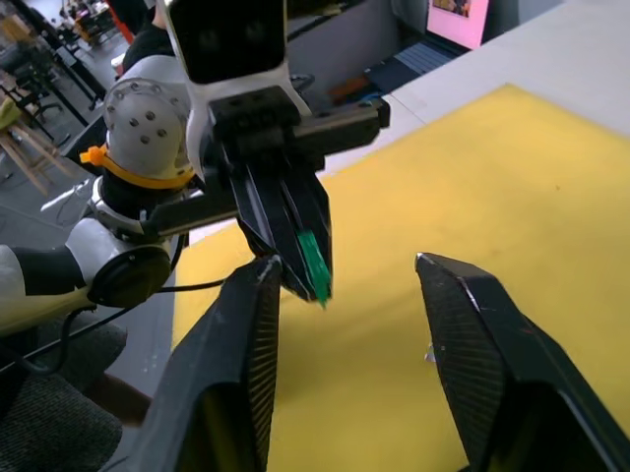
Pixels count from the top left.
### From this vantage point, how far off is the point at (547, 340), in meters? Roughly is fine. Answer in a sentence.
The z-distance from the camera to the point at (547, 340) is 0.06 meters.

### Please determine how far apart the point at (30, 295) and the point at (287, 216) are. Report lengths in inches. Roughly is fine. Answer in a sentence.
In the real scene, the point at (30, 295) and the point at (287, 216) are separated by 10 inches, point to point.

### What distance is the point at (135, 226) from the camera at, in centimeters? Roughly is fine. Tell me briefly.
The depth of the point at (135, 226) is 29 centimeters.

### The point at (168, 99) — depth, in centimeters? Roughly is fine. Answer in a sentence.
The point at (168, 99) has a depth from the camera of 22 centimeters.

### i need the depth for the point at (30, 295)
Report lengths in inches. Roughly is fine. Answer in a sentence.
From the viewpoint of this photo, the point at (30, 295) is 11 inches away.

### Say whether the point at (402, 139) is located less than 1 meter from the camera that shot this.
Yep.

